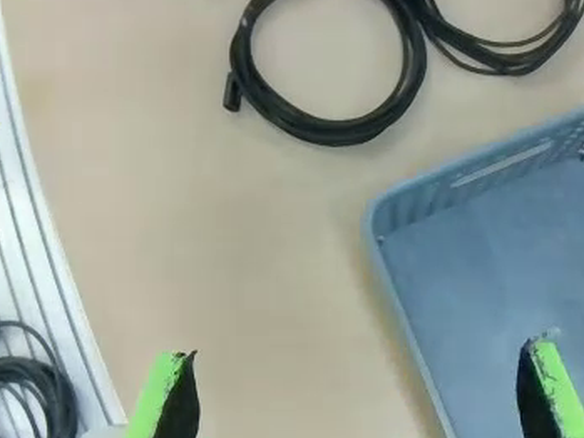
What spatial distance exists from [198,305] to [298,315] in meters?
0.081

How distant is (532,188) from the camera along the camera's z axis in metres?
0.467

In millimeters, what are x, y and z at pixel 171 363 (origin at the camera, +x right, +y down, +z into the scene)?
(-28, 33, 135)

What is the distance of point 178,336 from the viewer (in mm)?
480

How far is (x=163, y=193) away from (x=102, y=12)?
189 millimetres

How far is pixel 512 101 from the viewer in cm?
48.6

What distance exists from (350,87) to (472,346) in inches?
9.26

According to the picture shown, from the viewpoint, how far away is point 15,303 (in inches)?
25.52

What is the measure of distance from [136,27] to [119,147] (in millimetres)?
115

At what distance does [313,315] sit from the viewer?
0.473 m

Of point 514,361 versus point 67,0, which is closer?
point 514,361

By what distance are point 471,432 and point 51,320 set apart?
0.456m

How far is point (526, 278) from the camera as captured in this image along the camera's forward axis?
1.500 feet

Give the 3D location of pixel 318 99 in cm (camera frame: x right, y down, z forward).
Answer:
(2.2, -10.0, 50.0)

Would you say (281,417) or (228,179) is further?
(228,179)

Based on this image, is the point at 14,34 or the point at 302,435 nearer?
the point at 302,435

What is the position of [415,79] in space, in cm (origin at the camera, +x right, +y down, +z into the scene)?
(10.1, -11.5, 48.1)

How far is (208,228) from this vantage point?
49.1 cm

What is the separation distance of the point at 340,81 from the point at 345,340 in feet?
0.702

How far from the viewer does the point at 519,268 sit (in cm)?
45.9

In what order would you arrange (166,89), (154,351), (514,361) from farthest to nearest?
(166,89) → (154,351) → (514,361)

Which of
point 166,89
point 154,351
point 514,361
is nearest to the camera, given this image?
point 514,361

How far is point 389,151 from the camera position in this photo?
19.21 inches
